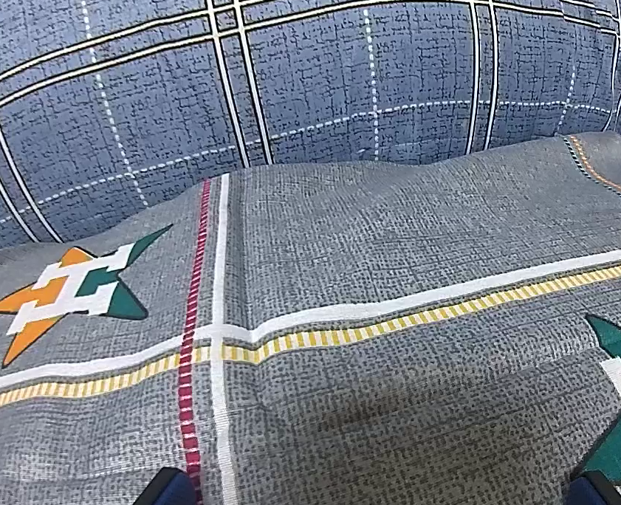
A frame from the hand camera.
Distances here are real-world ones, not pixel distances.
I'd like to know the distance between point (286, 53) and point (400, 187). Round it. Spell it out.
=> eleven centimetres
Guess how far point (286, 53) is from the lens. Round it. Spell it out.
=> twenty-five centimetres
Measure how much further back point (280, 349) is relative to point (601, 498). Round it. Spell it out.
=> seven centimetres
